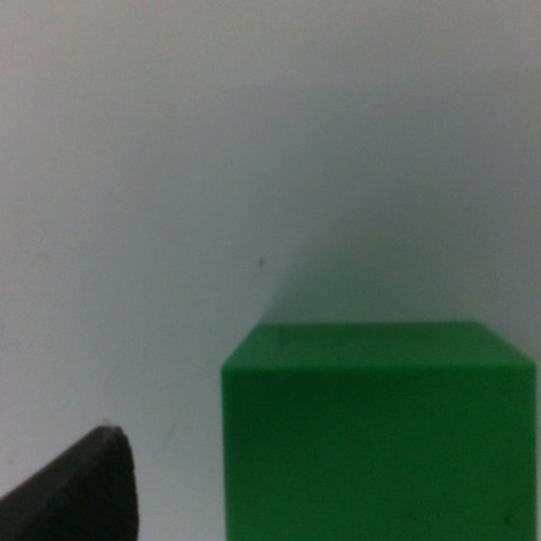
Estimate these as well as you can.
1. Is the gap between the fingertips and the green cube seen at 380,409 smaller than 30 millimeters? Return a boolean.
true
